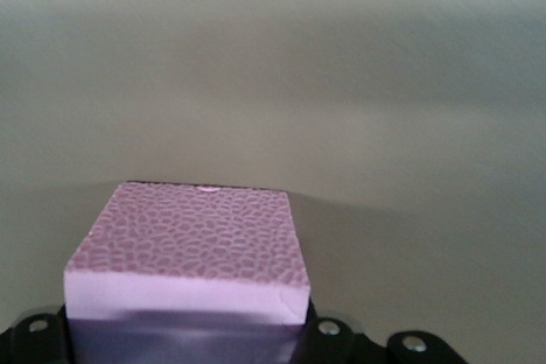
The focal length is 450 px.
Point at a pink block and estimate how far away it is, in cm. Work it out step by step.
Position in the image: (169, 250)
Endpoints: (77, 250), (302, 256)
Apparent size = sqrt((302 - 77)^2 + (256 - 250)^2) = 225 px
Real size ≈ 5.8 cm
Depth = focal length * real size / apparent size = 450 * 5.8 / 225 = 11.6 cm
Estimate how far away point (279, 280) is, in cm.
10.7
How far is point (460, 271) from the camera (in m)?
0.169
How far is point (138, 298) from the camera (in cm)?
10.6
